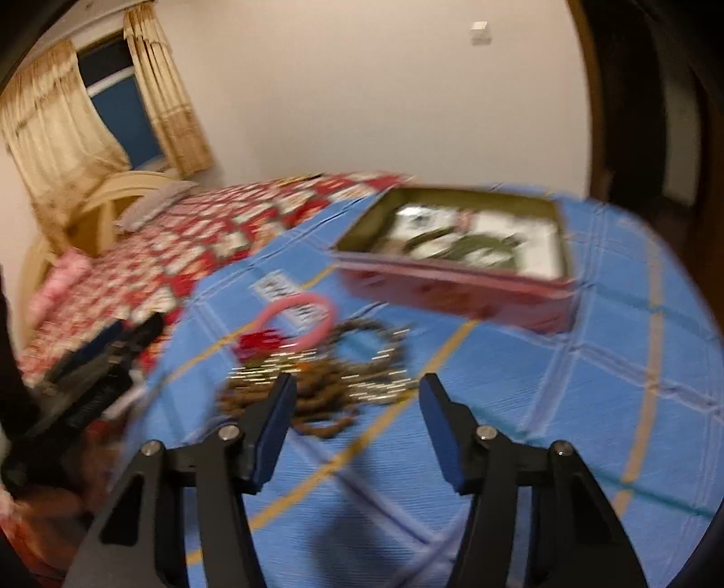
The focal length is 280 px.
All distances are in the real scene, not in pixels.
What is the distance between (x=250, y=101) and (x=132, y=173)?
1036 millimetres

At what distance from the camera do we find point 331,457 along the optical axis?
0.147 metres

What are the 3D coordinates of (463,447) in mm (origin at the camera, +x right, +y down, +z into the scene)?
(31, 39, 66)

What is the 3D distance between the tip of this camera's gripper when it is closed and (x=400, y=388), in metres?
0.052

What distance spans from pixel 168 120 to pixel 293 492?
2.348 m

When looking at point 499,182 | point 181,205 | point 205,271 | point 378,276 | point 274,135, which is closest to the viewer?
point 378,276

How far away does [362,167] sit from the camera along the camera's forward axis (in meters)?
1.533

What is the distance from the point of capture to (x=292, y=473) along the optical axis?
144 millimetres

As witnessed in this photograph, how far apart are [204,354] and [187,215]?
95.4 centimetres

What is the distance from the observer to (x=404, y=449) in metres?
0.140

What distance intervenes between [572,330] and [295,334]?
8.83 inches

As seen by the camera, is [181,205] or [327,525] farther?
[181,205]

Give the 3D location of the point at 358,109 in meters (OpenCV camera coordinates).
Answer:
(0.024, -1.103, 1.243)

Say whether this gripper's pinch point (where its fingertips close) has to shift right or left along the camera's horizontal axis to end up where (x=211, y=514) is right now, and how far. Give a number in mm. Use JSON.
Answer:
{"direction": "left", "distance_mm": 31}

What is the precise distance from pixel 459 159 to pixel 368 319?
1.286 m

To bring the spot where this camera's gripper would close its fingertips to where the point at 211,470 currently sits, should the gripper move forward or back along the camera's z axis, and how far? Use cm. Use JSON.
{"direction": "back", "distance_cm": 7.4}

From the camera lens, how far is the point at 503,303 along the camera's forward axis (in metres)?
0.169

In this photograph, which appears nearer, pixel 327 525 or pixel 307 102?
pixel 327 525

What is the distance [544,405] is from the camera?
0.129m

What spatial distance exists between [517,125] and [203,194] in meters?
1.583

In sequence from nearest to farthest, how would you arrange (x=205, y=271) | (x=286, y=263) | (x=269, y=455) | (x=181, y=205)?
(x=269, y=455)
(x=286, y=263)
(x=205, y=271)
(x=181, y=205)

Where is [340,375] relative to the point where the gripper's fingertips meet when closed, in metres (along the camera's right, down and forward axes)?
(-0.010, 0.009, 0.055)

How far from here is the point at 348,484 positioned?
0.132 metres

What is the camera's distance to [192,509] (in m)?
0.125

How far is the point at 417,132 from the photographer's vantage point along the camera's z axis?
1167 millimetres

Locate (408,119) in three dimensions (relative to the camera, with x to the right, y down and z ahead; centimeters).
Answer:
(27.6, -95.5, 114.3)

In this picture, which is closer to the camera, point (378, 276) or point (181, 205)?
point (378, 276)
